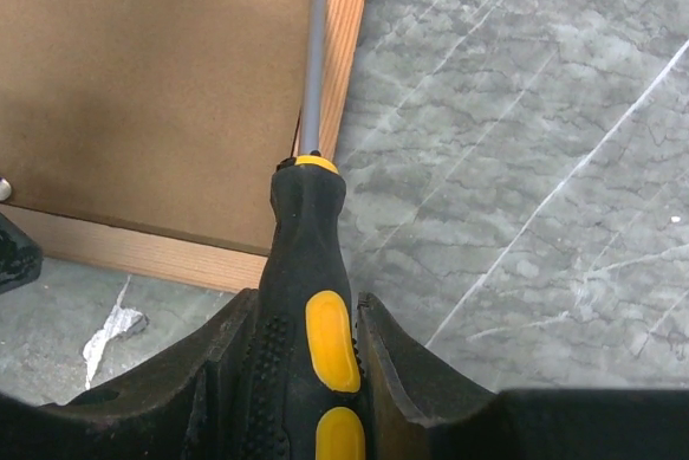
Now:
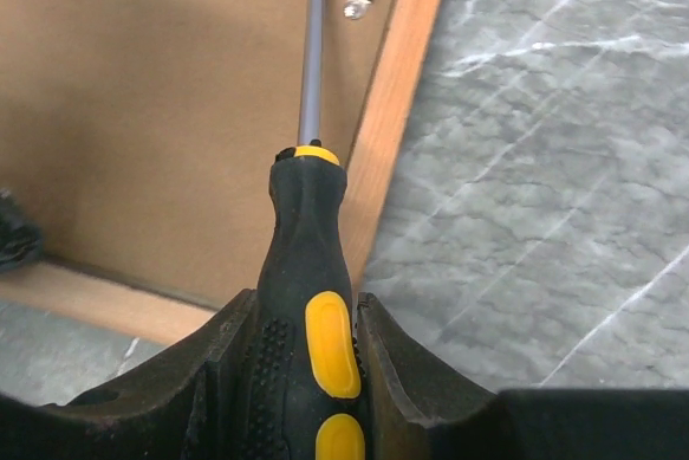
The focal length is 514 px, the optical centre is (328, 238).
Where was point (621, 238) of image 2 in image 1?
[565, 113]
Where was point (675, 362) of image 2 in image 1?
[619, 217]
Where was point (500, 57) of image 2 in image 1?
out of view
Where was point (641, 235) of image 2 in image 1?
[582, 110]
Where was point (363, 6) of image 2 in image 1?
out of view
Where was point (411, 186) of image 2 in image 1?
[378, 82]
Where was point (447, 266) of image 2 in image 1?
[416, 151]
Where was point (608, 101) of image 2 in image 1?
out of view
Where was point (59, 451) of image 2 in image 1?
on the gripper
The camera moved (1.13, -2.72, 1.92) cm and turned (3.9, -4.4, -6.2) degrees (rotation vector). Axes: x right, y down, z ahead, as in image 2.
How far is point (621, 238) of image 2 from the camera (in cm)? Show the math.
Match in image 1: (565, 113)
Lens distortion: small
With the camera's turn undone = (565, 113) rotated by (-3.9, 4.4, 6.2) degrees = (622, 174)
Parallax in y = 174 - 238 = -64 px
Pixels from centre = 174 - 238 = -64 px
Depth = (focal length * move down - pixels from centre * move ahead) / parallax = (514 * (-2.72) - (-64) * 1.92) / (-64) = (-1398.08 - (-122.88)) / (-64) = -1275.2 / (-64) = 19.9 cm
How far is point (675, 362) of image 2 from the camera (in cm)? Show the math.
Match in image 1: (619, 217)
Lens distortion: small
With the camera's turn undone = (619, 217) rotated by (-3.9, 4.4, 6.2) degrees = (673, 287)
Parallax in y = 287 - 362 = -75 px
Pixels from centre = 287 - 238 = 49 px
Depth = (focal length * move down - pixels from centre * move ahead) / parallax = (514 * (-2.72) - 49 * 1.92) / (-75) = (-1398.08 - 94.08) / (-75) = -1492.16 / (-75) = 19.9 cm
